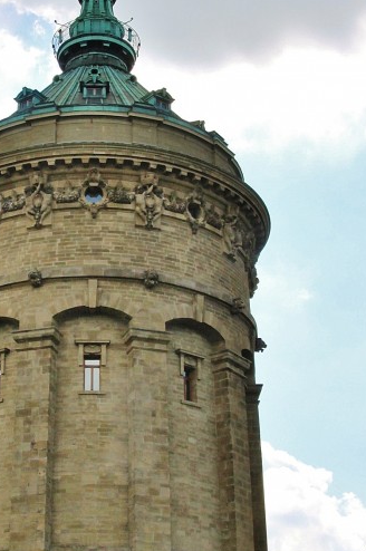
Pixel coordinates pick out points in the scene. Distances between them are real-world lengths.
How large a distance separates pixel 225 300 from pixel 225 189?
459 cm

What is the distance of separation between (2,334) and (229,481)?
32.1 ft

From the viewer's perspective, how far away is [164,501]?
113ft

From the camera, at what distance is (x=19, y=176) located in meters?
39.6

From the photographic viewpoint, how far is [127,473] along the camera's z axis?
3502 centimetres

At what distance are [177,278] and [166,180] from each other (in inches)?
157

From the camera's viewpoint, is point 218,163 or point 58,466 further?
point 218,163

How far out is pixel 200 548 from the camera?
116 feet

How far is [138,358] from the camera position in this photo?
120ft

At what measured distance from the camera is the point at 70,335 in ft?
122

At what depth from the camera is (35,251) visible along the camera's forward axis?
1505 inches

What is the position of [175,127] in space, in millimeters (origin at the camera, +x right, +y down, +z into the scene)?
(-298, -5847, 41500)

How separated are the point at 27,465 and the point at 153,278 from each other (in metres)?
8.12

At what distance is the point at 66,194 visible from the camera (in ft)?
127

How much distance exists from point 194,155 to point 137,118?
2.84m

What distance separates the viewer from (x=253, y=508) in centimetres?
4072

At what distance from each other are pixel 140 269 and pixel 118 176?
3.85 m

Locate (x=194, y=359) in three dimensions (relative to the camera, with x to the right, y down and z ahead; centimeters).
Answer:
(43, 312, 3871)

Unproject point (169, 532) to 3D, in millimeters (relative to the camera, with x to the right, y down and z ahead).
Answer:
(-459, 8439, 34168)

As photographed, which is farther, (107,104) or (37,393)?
(107,104)
